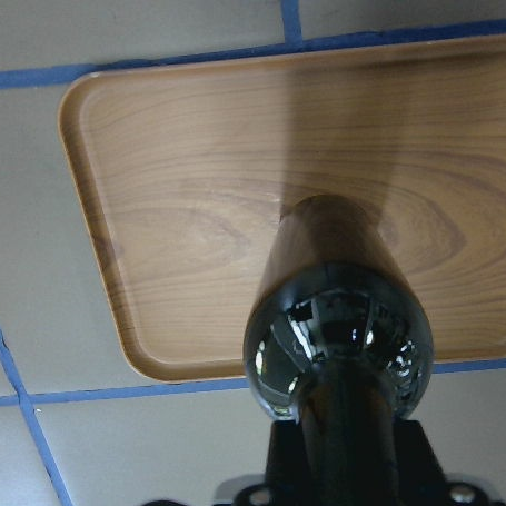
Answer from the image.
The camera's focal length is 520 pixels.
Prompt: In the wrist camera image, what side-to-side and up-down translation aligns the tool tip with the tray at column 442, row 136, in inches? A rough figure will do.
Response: The in-plane displacement between the gripper axis and the tray at column 442, row 136 amounts to 3in to the right and 5in up.

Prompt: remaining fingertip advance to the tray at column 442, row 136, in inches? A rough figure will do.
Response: For the fingertips to be even with the tray at column 442, row 136, the arm must advance 7in.

